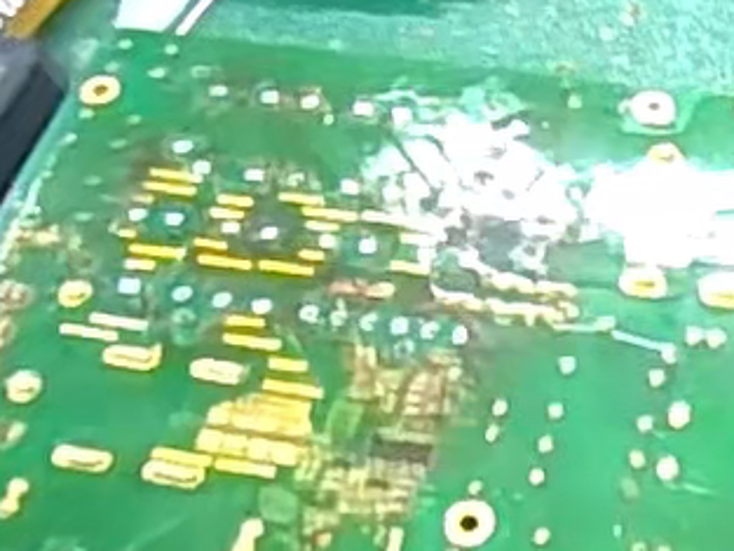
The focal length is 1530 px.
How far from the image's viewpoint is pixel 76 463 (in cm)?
25.7

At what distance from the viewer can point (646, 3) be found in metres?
0.352

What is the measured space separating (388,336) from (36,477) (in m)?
0.060

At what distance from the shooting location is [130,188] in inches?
11.52

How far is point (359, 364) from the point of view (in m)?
0.257

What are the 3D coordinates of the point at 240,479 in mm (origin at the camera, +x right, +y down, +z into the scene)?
(-19, 32, 248)

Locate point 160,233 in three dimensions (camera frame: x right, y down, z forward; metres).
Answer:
(-0.037, -0.008, 0.284)

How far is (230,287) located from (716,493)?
0.094 meters

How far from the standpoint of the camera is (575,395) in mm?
247

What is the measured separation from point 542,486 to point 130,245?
0.091 meters

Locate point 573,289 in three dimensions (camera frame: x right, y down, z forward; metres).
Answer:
(0.035, 0.002, 0.260)

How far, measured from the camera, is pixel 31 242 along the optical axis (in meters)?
0.288

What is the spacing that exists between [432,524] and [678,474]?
0.126ft

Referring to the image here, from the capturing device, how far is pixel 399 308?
263mm

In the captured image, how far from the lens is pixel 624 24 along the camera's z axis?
0.348 meters

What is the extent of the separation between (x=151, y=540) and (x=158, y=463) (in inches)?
0.54

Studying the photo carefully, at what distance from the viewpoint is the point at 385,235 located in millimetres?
275
